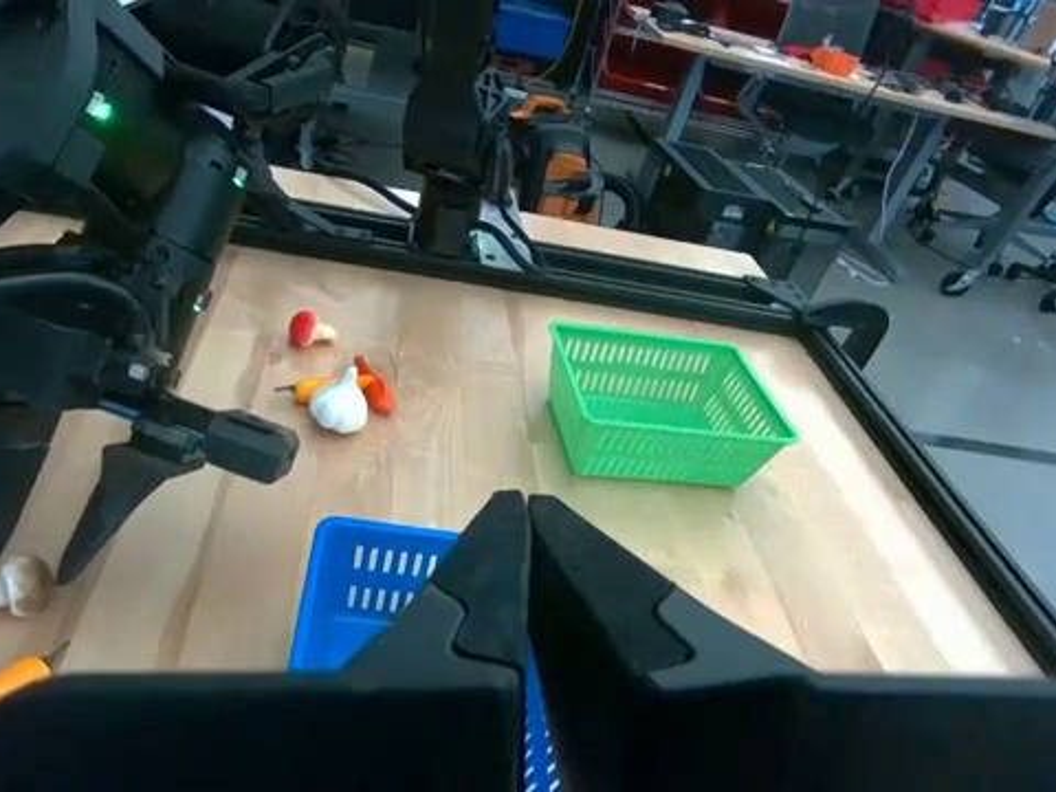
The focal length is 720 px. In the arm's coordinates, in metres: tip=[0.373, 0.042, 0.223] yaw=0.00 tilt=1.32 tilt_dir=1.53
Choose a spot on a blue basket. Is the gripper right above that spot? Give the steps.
Blue basket: at (377, 559)
Spot straight below the gripper: below the picture
Error right in the picture ≈ -0.021 m
Error up in the picture ≈ 0.155 m
Picture right, in the arm's axes = (cos(yaw), sin(yaw)) = (cos(0.00), sin(0.00)) = (1.000, 0.000)
Picture up, in the arm's axes = (-sin(yaw), cos(yaw)) = (0.000, 1.000)
Move = error right × picture right + error up × picture up = -0.021 × (1.000, 0.000) + 0.155 × (0.000, 1.000) = (-0.021, 0.155) m
New position = tip + move = (0.373, 0.042) + (-0.021, 0.155) = (0.352, 0.197) m
Length of the move = √((-0.021)² + 0.155²) = 0.156 m
Lined up (within 0.02 m)? 0.156 ≥ 0.02, so no
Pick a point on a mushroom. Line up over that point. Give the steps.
Mushroom: at (20, 590)
Spot straight below the gripper: below the picture
Error right in the picture ≈ -0.172 m
Error up in the picture ≈ 0.125 m
Picture right, in the arm's axes = (cos(yaw), sin(yaw)) = (cos(0.00), sin(0.00)) = (1.000, 0.000)
Picture up, in the arm's axes = (-sin(yaw), cos(yaw)) = (0.000, 1.000)
Move = error right × picture right + error up × picture up = -0.172 × (1.000, 0.000) + 0.125 × (0.000, 1.000) = (-0.172, 0.125) m
New position = tip + move = (0.373, 0.042) + (-0.172, 0.125) = (0.201, 0.167) m
Length of the move = √((-0.172)² + 0.125²) = 0.213 m
Lined up before the move (within 0.02 m)? 0.213 ≥ 0.02, so no
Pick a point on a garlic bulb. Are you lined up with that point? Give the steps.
Garlic bulb: at (337, 403)
Spot straight below the gripper: below the picture
Error right in the picture ≈ -0.058 m
Error up in the picture ≈ 0.285 m
Picture right, in the arm's axes = (cos(yaw), sin(yaw)) = (cos(0.00), sin(0.00)) = (1.000, 0.000)
Picture up, in the arm's axes = (-sin(yaw), cos(yaw)) = (0.000, 1.000)
Move = error right × picture right + error up × picture up = -0.058 × (1.000, 0.000) + 0.285 × (0.000, 1.000) = (-0.058, 0.285) m
New position = tip + move = (0.373, 0.042) + (-0.058, 0.285) = (0.315, 0.327) m
Length of the move = √((-0.058)² + 0.285²) = 0.291 m
Lined up (within 0.02 m)? 0.291 ≥ 0.02, so no
